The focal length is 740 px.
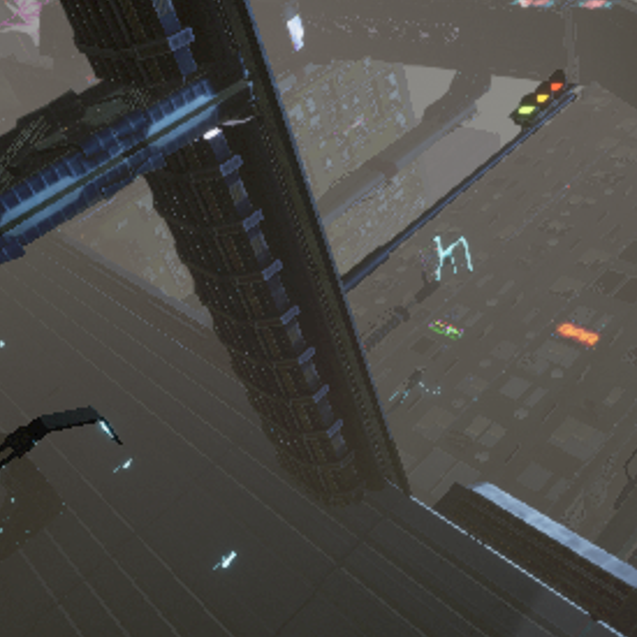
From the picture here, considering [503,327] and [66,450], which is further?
[503,327]

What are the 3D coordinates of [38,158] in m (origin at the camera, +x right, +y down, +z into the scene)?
(-5.60, -3.24, 14.78)

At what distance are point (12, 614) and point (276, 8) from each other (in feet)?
165

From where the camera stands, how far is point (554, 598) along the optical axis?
1812 cm

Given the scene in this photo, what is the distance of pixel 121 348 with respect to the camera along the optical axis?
3073 cm

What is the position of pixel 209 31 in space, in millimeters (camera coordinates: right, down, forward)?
(-1973, -5247, 13255)

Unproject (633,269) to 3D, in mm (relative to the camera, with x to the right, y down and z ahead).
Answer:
(17241, -2759, 40200)

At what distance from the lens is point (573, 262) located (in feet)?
145

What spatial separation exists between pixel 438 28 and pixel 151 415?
3397 cm

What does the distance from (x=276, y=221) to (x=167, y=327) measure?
17161mm

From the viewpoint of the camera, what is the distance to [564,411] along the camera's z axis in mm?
36365

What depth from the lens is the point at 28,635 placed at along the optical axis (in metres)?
21.8

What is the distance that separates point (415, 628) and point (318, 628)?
259 cm

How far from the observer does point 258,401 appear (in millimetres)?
20406

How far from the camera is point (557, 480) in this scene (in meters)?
33.7

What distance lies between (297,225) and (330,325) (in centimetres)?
347

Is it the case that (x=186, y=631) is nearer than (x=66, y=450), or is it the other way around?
(x=186, y=631)

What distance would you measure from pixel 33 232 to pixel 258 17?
55875 mm

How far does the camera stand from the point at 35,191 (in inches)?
486

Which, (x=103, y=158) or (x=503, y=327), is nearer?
(x=103, y=158)

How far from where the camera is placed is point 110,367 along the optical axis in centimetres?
3000

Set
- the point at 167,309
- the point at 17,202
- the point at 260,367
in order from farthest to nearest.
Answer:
the point at 167,309 → the point at 260,367 → the point at 17,202

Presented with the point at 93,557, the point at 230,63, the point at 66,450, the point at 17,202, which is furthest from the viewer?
the point at 66,450
